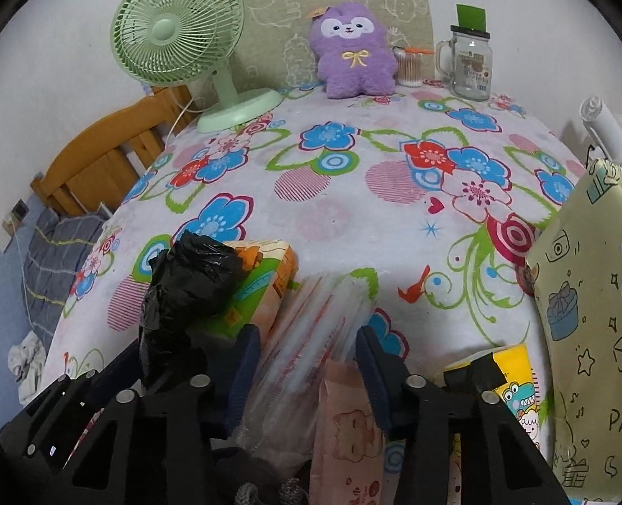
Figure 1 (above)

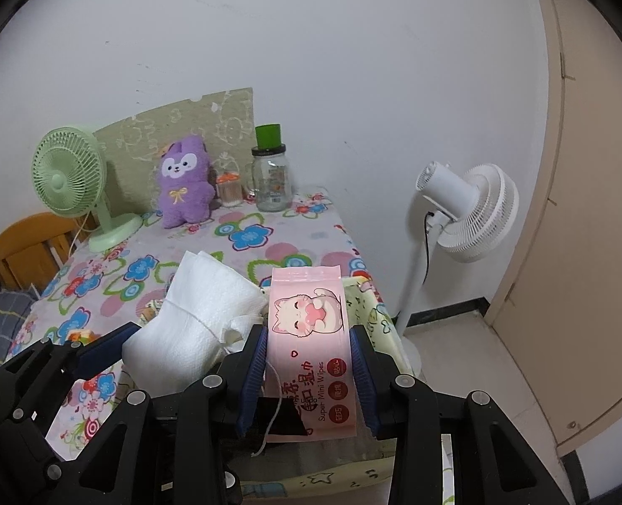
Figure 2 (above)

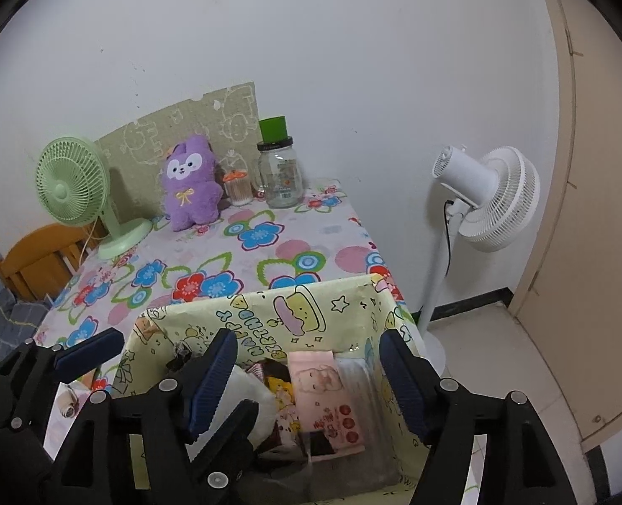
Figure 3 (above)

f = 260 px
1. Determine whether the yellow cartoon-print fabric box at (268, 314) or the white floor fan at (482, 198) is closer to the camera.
yellow cartoon-print fabric box
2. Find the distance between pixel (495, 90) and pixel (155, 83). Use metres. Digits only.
0.952
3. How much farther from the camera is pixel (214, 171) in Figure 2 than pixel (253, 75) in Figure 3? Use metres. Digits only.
0.129
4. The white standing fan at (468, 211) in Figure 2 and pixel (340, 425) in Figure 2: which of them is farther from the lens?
white standing fan at (468, 211) in Figure 2
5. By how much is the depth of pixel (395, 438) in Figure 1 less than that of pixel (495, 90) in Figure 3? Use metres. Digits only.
0.458
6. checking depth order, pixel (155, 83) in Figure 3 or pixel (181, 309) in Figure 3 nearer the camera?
pixel (181, 309) in Figure 3
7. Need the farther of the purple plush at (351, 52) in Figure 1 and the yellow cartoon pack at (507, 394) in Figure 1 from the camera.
purple plush
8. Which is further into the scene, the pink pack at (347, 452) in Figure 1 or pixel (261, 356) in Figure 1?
pixel (261, 356) in Figure 1
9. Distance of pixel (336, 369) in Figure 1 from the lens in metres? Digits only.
0.107
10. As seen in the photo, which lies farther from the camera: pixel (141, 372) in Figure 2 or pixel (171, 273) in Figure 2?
pixel (171, 273) in Figure 2
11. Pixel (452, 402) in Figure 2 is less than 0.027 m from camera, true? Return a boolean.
false
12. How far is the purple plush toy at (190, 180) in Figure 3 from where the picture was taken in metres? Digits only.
0.504
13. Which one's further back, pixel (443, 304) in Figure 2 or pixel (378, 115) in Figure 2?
pixel (443, 304) in Figure 2
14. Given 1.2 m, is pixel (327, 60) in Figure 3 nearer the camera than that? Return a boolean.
true
